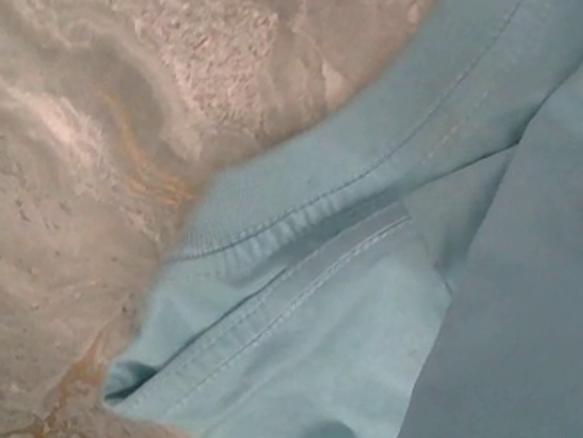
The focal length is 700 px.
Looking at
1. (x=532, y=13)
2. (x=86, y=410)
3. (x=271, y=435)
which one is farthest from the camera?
(x=86, y=410)

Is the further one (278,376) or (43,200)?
(43,200)

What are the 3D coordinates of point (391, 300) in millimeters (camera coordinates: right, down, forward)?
(28, 22, 190)

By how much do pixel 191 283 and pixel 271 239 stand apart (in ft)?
0.08

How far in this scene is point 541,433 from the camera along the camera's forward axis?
0.577ft

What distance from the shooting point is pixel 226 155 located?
20.1 cm

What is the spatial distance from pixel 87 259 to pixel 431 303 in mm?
103

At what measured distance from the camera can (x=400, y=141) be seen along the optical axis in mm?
188

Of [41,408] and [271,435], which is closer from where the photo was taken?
[271,435]

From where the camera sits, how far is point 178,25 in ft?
0.65

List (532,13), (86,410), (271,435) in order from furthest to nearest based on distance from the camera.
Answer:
1. (86,410)
2. (271,435)
3. (532,13)

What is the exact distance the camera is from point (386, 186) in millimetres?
190

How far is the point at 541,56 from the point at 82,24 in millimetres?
124

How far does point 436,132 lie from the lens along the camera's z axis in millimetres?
186

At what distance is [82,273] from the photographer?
8.62 inches

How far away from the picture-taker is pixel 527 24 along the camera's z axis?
0.578 feet

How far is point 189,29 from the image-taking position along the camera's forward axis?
19.9cm

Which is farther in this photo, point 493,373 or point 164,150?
point 164,150

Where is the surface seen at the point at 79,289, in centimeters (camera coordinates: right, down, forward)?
(-6.4, 2.2, 22.0)

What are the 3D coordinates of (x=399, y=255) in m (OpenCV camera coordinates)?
(0.029, 0.010, 0.187)

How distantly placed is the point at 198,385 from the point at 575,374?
0.334 feet

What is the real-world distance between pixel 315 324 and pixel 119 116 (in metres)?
0.08
